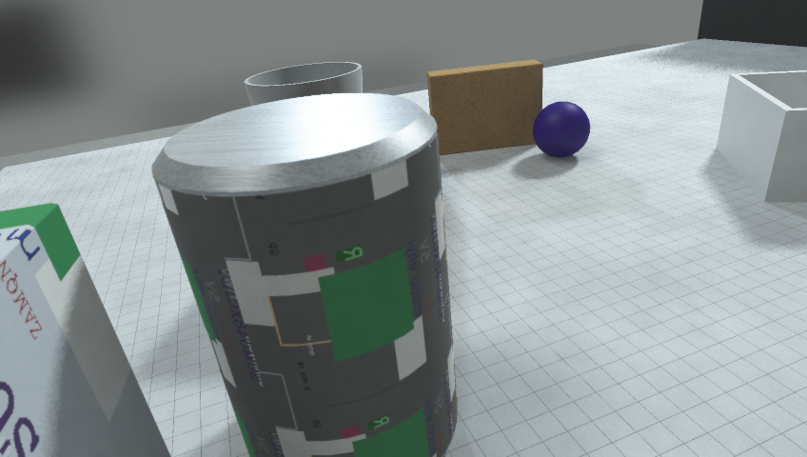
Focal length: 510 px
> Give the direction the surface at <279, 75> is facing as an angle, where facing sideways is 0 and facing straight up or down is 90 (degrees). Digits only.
4
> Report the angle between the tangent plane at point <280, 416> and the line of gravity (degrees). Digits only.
0
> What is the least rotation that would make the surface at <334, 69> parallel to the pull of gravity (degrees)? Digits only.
3
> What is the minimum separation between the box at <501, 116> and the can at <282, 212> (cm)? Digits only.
25
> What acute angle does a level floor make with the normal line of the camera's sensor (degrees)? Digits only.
27
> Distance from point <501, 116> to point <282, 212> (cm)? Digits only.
35
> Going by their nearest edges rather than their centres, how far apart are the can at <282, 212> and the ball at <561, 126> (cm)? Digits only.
23
